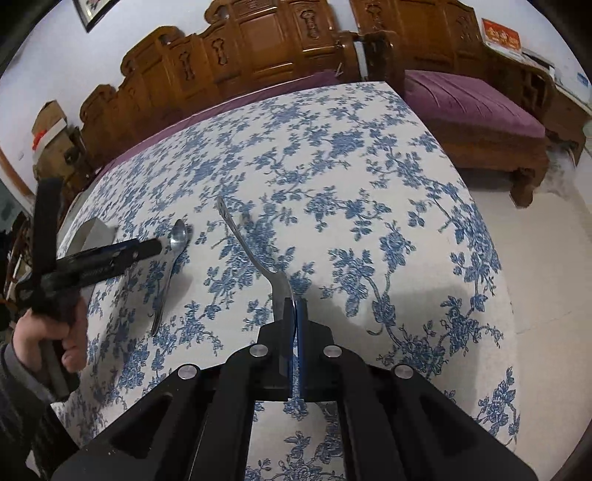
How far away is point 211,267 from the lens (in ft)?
0.737

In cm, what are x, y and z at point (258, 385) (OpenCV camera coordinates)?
(-1.2, 4.6, 6.7)

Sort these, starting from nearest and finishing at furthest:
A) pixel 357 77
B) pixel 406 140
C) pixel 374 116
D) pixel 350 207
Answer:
1. pixel 350 207
2. pixel 406 140
3. pixel 374 116
4. pixel 357 77

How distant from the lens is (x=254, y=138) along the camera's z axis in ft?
1.182

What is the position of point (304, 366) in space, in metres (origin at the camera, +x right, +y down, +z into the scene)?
(0.003, 0.042, 0.075)

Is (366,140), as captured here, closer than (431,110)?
Yes

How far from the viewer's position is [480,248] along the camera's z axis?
0.155 metres

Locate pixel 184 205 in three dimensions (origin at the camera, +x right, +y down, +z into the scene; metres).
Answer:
(-0.164, -0.065, 0.306)

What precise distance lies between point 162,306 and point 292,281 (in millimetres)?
149

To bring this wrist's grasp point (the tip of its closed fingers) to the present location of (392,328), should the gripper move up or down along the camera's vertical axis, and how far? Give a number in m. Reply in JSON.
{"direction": "down", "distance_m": 0.020}

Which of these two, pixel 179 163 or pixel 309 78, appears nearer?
pixel 179 163

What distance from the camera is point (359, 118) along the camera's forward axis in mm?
317

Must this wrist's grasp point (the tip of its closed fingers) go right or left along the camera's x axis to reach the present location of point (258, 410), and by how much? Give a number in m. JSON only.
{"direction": "left", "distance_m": 0.028}

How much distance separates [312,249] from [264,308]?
0.218ft

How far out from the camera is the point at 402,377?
2.42 inches

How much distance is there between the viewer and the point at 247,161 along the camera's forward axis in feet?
1.049

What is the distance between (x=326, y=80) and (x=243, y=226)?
87.6 cm

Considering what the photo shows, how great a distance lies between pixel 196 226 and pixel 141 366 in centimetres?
18.3

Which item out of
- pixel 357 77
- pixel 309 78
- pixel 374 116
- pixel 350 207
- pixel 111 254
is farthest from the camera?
pixel 309 78

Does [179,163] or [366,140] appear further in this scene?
[179,163]

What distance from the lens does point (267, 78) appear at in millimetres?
903

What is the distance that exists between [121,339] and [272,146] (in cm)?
34.6

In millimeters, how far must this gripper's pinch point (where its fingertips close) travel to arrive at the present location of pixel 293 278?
65

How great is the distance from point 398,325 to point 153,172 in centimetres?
54.3

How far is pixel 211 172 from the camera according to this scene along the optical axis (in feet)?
1.098

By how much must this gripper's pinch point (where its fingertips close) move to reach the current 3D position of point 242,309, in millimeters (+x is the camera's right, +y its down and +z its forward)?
(-46, 15, 60)

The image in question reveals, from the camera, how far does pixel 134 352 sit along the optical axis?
0.628ft
